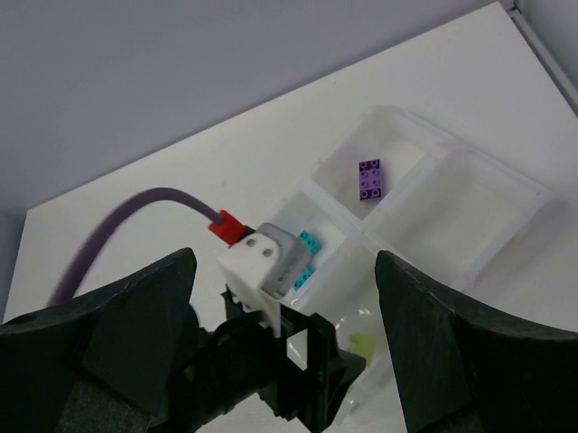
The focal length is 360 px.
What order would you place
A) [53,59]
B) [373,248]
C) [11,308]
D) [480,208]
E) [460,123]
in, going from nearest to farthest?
1. [373,248]
2. [480,208]
3. [460,123]
4. [53,59]
5. [11,308]

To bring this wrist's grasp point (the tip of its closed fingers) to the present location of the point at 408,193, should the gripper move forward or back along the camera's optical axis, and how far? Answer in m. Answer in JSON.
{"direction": "forward", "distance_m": 0.263}

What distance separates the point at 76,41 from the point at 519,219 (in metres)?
0.639

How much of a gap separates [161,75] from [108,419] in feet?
2.018

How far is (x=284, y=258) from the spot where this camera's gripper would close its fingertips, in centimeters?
7.8

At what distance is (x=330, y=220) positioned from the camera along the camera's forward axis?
52.5 cm

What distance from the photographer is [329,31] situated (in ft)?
1.869

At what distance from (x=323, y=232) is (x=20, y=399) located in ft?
1.547

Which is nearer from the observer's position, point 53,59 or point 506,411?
point 506,411

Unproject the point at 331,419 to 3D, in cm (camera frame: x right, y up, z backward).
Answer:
(2.6, -14.9, -25.4)

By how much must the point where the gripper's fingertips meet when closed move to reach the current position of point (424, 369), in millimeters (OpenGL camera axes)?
(39, -22, 57)

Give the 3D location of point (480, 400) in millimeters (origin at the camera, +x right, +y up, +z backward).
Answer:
(34, -35, -65)

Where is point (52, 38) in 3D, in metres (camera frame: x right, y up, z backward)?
(-0.357, 0.259, -0.514)

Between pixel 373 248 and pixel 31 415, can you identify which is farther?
pixel 373 248

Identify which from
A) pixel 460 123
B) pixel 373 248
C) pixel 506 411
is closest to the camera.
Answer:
pixel 506 411

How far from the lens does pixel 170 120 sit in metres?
0.690

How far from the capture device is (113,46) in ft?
1.767

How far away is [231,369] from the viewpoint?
0.227 meters

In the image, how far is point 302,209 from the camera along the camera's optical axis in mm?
503

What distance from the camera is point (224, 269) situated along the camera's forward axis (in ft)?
0.812

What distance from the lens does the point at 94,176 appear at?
804 millimetres

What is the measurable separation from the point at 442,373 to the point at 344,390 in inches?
7.79

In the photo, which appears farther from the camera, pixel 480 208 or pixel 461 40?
pixel 461 40

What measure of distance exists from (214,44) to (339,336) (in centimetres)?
47.9

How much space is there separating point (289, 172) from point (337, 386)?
394 millimetres

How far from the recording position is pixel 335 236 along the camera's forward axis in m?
0.514

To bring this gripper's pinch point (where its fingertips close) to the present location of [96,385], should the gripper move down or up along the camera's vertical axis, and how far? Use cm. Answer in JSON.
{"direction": "down", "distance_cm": 2.0}
